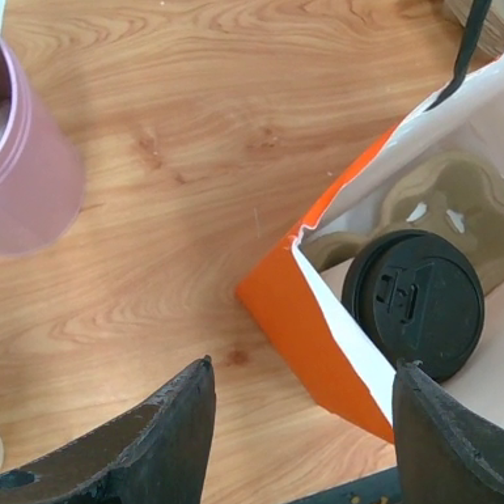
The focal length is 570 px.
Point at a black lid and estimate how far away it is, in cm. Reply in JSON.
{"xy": [411, 293], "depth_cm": 32.2}
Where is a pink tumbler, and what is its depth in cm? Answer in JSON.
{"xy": [15, 212], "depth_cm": 31.8}
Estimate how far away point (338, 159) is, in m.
0.454
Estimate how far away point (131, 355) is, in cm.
41.3
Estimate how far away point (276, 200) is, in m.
0.442
